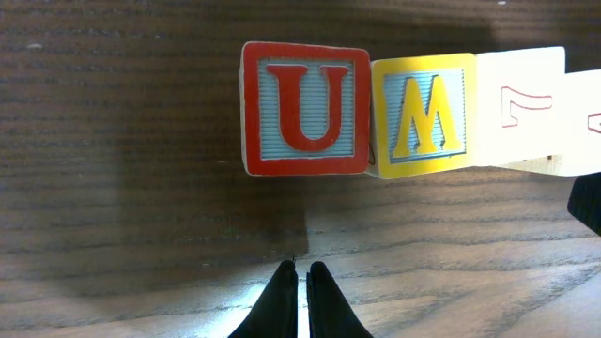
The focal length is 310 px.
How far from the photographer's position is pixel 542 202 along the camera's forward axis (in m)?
0.131

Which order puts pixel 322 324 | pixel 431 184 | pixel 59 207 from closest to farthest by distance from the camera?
pixel 322 324 → pixel 59 207 → pixel 431 184

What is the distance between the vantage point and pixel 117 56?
0.289 feet

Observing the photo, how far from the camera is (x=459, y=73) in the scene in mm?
81

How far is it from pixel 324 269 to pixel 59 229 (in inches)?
3.15

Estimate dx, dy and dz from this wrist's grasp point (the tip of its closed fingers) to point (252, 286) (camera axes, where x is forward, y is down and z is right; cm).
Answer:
(1.1, 0.8, -1.7)

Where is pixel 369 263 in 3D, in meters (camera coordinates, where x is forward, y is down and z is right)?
(0.116, 0.036, 0.025)

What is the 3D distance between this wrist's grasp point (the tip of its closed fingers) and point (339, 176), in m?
0.037

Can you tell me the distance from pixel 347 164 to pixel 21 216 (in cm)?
9.5

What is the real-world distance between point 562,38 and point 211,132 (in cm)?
14.3

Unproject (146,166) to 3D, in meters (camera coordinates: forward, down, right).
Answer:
(0.094, -0.001, -0.048)

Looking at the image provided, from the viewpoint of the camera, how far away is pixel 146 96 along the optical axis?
0.091 meters

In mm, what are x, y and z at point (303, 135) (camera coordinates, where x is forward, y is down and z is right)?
(73, -8, 0)

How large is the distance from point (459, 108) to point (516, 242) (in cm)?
8.5

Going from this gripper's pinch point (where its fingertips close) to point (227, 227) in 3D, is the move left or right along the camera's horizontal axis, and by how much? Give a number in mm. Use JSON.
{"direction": "left", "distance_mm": 24}

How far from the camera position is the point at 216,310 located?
10.5cm

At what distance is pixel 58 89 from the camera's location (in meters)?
0.086

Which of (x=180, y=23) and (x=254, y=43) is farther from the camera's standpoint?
(x=180, y=23)

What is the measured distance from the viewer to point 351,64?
0.242 ft

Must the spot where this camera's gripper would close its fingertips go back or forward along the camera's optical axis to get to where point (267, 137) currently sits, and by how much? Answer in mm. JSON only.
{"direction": "back", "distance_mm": 24}

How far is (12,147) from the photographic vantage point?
0.279 feet

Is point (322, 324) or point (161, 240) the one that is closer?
point (322, 324)

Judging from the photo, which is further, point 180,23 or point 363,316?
point 363,316

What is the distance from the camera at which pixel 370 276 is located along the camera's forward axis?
117 millimetres

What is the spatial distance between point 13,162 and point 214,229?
59 millimetres

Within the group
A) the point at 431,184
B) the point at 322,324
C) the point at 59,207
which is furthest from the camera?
the point at 431,184
